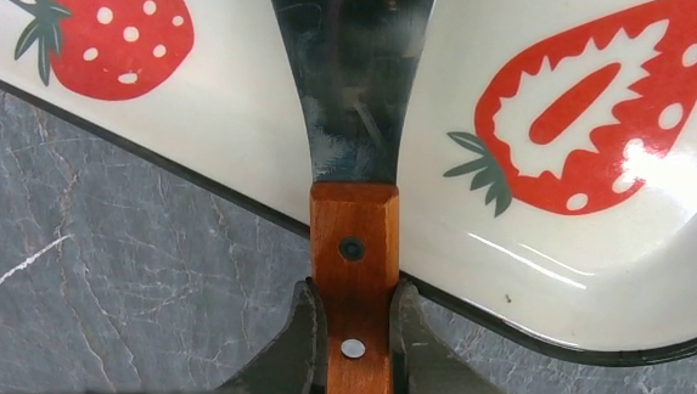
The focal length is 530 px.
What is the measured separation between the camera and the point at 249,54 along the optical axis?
152 millimetres

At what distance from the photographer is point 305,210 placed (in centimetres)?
15.9

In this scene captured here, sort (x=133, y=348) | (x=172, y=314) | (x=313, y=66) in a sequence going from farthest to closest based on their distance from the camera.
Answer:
(x=133, y=348) > (x=172, y=314) > (x=313, y=66)

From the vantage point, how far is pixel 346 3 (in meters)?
0.12

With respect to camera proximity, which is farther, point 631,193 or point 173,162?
point 173,162

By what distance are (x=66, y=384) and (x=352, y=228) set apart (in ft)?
0.73

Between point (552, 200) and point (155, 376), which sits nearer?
point (552, 200)

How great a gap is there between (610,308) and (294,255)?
0.10 meters

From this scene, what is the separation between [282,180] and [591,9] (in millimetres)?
93

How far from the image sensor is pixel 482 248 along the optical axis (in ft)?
0.49

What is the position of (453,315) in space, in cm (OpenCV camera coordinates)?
(3.5, 3.9, 17.2)

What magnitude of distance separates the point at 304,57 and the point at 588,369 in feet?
0.42

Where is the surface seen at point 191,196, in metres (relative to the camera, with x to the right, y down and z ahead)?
(-0.054, 0.000, 0.187)

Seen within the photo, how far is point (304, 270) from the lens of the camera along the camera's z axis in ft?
0.60

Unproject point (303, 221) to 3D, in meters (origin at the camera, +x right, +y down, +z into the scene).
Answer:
(-0.013, 0.008, 0.160)

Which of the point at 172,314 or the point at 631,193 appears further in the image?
the point at 172,314

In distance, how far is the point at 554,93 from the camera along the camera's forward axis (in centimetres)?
12.8

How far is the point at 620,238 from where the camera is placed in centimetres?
13.7

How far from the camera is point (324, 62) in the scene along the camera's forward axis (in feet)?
0.40

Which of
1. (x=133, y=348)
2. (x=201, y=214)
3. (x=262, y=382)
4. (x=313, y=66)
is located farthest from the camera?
(x=133, y=348)

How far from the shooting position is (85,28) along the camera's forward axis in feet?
0.55

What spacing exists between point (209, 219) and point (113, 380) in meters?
0.12

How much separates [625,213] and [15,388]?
317 mm
